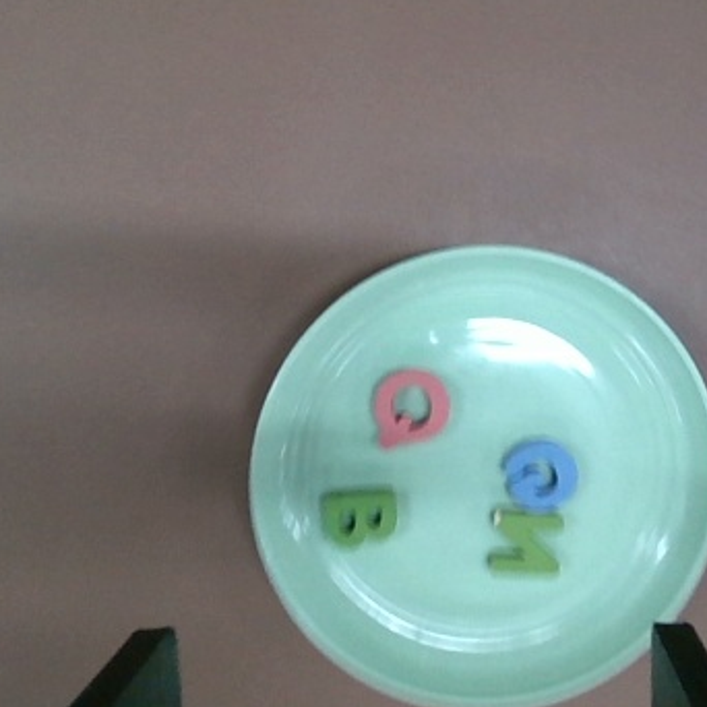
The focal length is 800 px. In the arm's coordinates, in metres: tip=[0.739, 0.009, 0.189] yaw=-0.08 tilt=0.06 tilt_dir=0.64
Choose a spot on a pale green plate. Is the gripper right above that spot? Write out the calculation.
Pale green plate: pixel (542, 348)
Spot straight below the gripper: (419, 450)
Gap right in the image ≈ 0.054 m
Gap up in the image ≈ 0.044 m
Image right, in the arm's axes = (cos(yaw), sin(yaw)) = (cos(-0.08), sin(-0.08)) = (0.997, -0.080)
Image up, in the arm's axes = (-sin(yaw), cos(yaw)) = (0.080, 0.997)
Move = gap right × image right + gap up × image up = 0.054 × (0.997, -0.080) + 0.044 × (0.080, 0.997) = (0.057, 0.040) m
New position = tip + move = (0.739, 0.009) + (0.057, 0.040) = (0.796, 0.049) m
Length of the move = √(0.057² + 0.040²) = 0.070 m
Lined up (within 0.02 m)? 0.070 ≥ 0.02, so no
